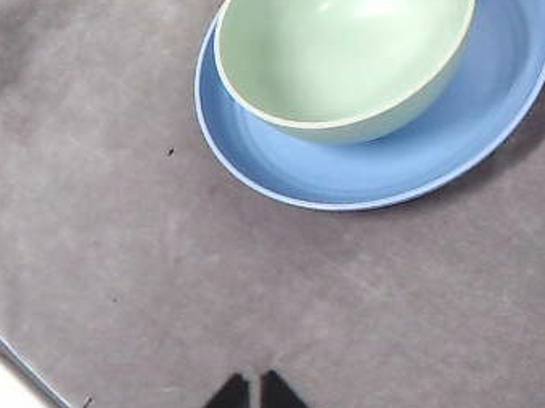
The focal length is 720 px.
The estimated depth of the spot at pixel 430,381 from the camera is 13.3 inches.
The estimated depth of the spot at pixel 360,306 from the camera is 14.4 inches.
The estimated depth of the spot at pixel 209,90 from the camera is 16.8 inches.
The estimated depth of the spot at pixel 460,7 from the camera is 14.2 inches.
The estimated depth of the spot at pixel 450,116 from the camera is 15.3 inches.
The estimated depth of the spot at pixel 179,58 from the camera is 18.9 inches.
